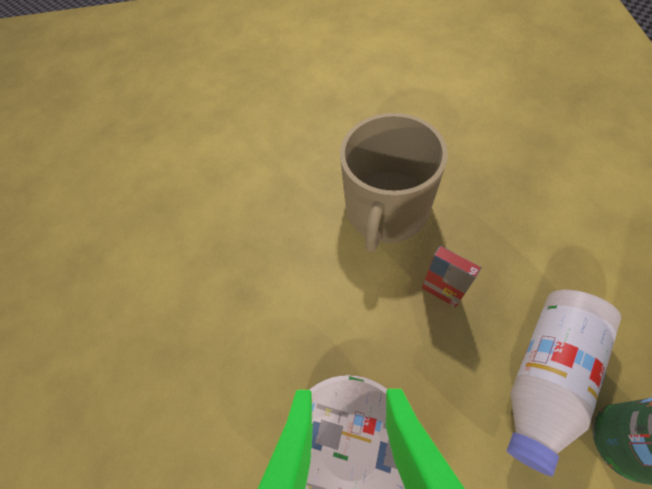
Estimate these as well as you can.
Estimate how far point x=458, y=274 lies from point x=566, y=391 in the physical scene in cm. 10.5 centimeters
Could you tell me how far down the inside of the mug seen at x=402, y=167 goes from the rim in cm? 7.9 centimeters
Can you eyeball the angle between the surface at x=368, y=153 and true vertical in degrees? 1 deg
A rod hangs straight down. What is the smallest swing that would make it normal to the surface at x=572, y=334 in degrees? 19 deg
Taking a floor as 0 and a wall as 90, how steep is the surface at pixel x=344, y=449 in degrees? 0 deg
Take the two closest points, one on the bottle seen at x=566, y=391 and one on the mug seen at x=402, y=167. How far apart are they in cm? 12.4 centimeters
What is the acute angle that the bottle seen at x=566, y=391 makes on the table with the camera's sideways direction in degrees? 58 deg
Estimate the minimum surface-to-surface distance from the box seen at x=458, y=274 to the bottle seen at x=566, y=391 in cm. 6.0 centimeters
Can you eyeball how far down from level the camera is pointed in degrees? 62 deg
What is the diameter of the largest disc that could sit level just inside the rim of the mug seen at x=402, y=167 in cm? 8.4 centimeters
